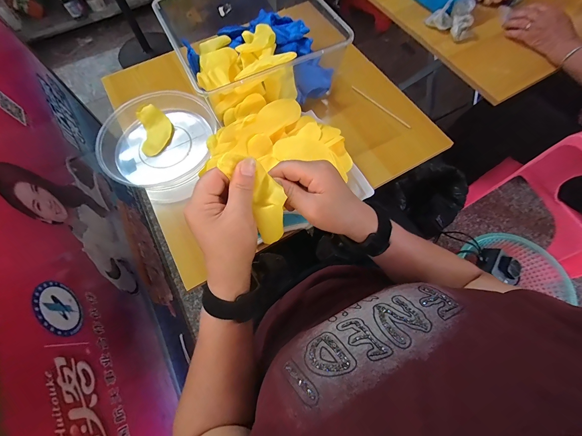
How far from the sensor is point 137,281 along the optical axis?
0.68m

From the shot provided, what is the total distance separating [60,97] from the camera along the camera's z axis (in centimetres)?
78.2

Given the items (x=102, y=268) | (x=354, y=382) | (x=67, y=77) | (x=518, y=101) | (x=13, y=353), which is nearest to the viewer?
(x=354, y=382)

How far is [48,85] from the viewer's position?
74.5 cm

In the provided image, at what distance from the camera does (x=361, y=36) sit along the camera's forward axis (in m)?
1.37

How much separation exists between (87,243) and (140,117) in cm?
28.7

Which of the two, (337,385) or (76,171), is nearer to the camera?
(337,385)

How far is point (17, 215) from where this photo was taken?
0.41m

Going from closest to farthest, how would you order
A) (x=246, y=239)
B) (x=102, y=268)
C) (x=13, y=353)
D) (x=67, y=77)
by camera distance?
(x=246, y=239) < (x=13, y=353) < (x=102, y=268) < (x=67, y=77)

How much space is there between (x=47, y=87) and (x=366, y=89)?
0.86 meters

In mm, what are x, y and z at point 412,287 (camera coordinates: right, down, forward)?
(136, 78, 299)

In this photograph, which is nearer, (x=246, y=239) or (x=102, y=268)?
(x=246, y=239)

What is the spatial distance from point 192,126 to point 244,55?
184mm

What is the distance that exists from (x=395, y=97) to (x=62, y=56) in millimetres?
1595

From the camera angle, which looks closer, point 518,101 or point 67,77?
point 518,101

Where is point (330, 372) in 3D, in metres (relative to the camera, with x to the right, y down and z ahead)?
(0.035, 0.136, 0.235)

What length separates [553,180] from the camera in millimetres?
658

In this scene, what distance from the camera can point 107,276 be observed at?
56.0cm

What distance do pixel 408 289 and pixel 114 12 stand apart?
180.9 centimetres

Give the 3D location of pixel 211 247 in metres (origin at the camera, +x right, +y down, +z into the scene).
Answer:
(-0.078, 0.029, 0.258)

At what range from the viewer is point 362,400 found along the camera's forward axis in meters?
0.21

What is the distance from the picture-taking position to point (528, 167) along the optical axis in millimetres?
705

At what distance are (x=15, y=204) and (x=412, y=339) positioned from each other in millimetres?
596
